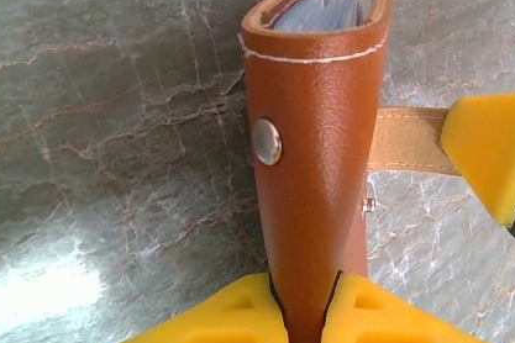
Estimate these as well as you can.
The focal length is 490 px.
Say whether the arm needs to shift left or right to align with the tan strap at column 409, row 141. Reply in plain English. The lateral correction needed for the tan strap at column 409, row 141 is to the right.
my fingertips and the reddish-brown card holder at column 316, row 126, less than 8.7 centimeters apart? yes
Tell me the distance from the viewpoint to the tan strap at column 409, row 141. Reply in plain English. The tan strap at column 409, row 141 sits 15 centimeters from the camera.
